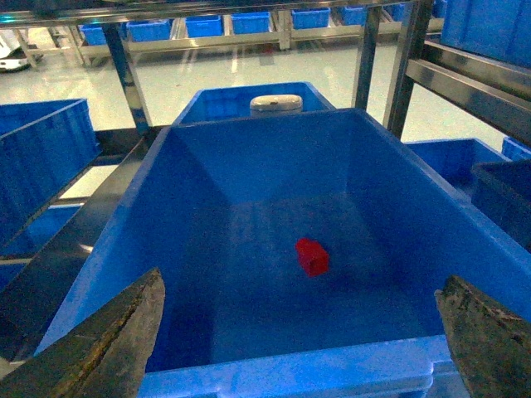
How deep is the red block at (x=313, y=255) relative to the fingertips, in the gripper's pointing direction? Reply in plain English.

11.9 inches in the pointing direction.

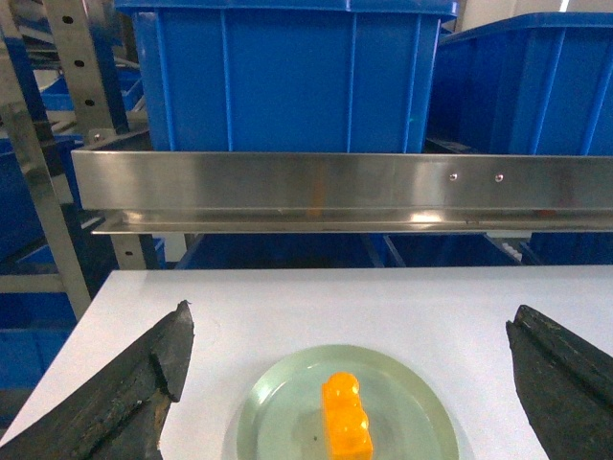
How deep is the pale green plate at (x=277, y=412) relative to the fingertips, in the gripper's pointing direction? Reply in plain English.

5.7 inches in the pointing direction.

